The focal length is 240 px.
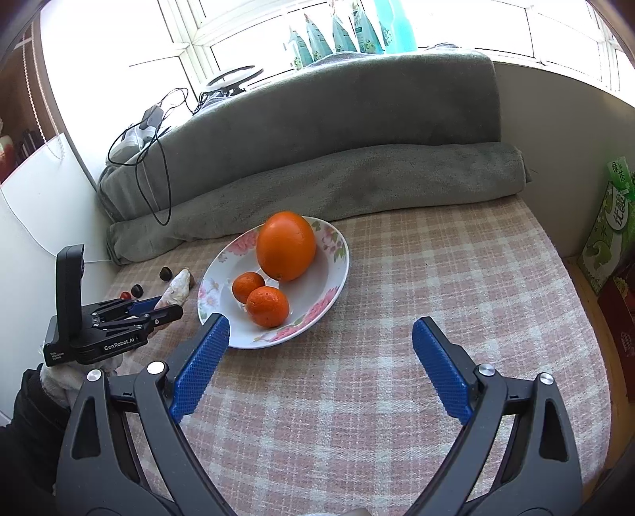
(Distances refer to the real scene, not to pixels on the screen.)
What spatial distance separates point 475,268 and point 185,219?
1.401ft

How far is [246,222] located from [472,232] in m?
0.313

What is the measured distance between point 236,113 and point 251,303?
0.260 m

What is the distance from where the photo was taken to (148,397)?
5.1 centimetres

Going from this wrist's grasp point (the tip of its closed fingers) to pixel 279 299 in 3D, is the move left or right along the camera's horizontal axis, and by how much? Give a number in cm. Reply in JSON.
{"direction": "left", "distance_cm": 3.7}

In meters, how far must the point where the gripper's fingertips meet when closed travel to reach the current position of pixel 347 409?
0.095

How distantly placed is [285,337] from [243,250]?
157mm

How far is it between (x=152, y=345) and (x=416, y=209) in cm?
40.9

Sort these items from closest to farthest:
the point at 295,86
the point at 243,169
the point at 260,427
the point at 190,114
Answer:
the point at 260,427
the point at 295,86
the point at 243,169
the point at 190,114

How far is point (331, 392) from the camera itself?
175 mm

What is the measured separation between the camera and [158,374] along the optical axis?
62 mm

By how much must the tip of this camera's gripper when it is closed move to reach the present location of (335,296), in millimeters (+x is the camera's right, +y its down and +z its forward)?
(13, 2, 77)

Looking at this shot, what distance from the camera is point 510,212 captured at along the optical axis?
24.4 centimetres

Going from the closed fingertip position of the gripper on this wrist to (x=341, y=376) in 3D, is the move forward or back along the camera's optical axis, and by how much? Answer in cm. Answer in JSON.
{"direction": "forward", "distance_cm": 5.5}

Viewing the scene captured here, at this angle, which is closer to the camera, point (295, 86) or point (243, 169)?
point (295, 86)

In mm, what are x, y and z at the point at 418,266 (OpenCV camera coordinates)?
(105, 16, 244)

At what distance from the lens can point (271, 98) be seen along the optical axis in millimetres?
276

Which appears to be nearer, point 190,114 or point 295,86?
point 295,86

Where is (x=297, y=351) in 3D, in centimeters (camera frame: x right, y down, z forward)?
(-2.0, 9.4, 21.5)

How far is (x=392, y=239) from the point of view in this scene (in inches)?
11.09

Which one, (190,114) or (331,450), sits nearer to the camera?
(331,450)

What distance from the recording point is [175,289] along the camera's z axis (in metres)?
0.259

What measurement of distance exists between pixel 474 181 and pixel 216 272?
1.137 ft

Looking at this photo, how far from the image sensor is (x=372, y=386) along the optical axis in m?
0.169

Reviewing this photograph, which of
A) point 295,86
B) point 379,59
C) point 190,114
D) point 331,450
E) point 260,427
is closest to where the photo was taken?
point 331,450

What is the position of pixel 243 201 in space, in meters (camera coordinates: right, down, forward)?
(-0.113, -0.073, 0.348)

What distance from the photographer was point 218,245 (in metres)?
0.386
